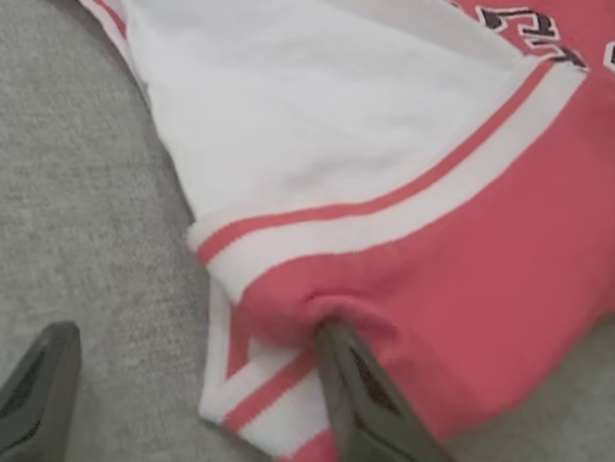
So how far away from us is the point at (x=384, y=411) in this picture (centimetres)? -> 8.5 cm
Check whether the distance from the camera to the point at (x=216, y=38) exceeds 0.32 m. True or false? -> false
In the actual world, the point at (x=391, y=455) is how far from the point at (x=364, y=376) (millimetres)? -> 16 mm
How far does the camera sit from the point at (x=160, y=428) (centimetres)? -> 9.8 cm
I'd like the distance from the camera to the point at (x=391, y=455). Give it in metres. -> 0.078 m
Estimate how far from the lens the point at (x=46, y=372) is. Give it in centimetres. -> 8.3 cm
